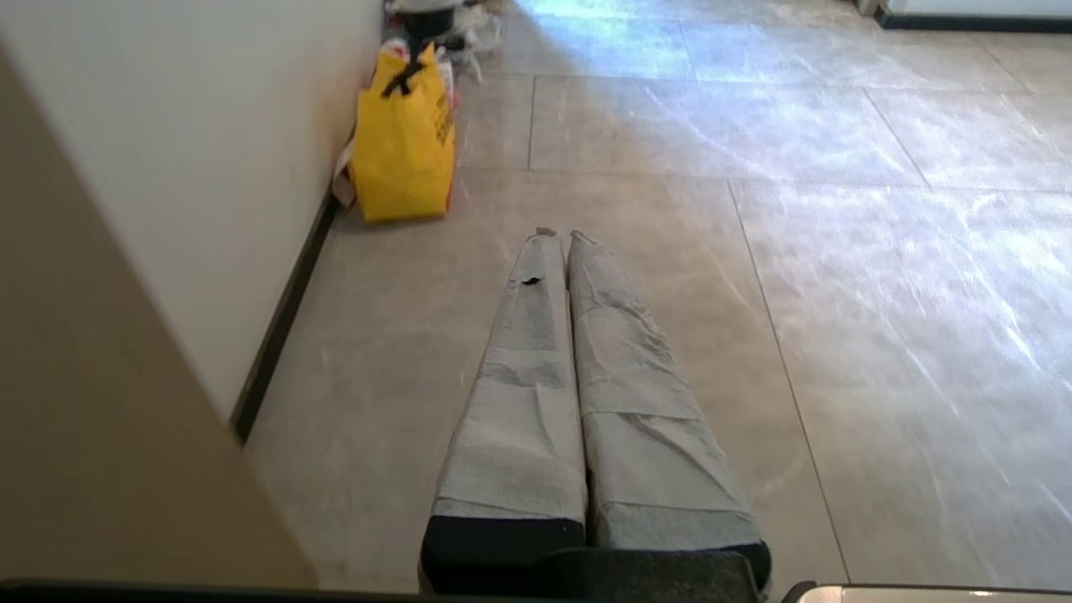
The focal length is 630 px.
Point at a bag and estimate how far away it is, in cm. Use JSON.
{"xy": [407, 133], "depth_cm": 105.2}
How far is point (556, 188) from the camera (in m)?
1.282
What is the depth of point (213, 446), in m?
0.470
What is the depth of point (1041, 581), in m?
0.758
